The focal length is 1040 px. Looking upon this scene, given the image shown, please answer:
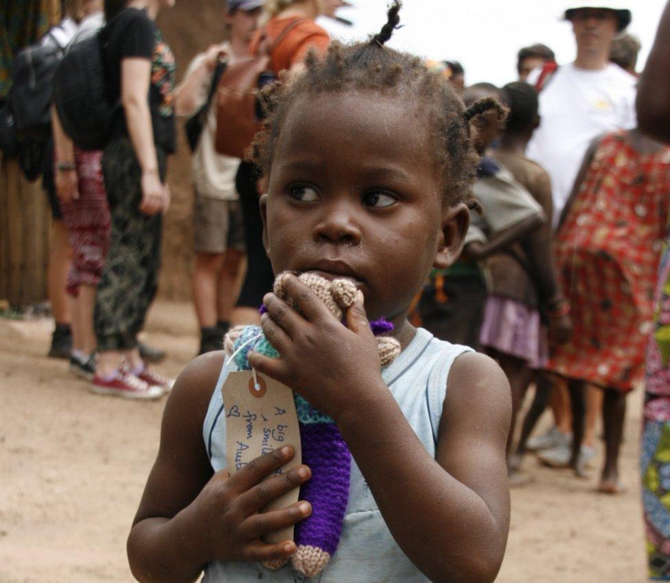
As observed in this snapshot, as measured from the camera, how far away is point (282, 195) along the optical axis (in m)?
1.68

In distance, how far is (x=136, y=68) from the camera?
5.21 m

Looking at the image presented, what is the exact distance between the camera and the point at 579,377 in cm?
521

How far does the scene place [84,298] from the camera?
5840mm

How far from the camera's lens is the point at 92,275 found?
19.0 ft

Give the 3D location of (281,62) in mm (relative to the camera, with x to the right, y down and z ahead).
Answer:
(-230, -992, 4473)

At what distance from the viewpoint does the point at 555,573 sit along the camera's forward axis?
13.1 feet

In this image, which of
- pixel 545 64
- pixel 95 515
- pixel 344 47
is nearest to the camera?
pixel 344 47

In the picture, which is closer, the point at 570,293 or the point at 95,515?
the point at 95,515

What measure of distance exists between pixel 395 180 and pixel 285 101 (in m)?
0.27

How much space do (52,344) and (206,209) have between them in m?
1.31

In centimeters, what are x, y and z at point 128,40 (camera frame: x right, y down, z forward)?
(-105, -127, 523)

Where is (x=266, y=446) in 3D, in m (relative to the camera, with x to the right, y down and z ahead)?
(-0.10, 0.24, 1.58)

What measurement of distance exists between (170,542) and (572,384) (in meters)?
4.08

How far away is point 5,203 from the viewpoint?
8359 mm

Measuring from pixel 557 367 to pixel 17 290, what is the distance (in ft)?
16.4

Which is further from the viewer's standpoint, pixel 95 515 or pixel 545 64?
pixel 545 64

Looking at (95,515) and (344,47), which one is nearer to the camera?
(344,47)

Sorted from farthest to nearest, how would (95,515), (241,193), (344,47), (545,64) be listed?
(545,64)
(241,193)
(95,515)
(344,47)

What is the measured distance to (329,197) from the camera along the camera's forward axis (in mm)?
1624

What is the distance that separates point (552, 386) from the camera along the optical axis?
231 inches

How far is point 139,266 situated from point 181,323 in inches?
145

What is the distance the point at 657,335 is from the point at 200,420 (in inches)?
52.1
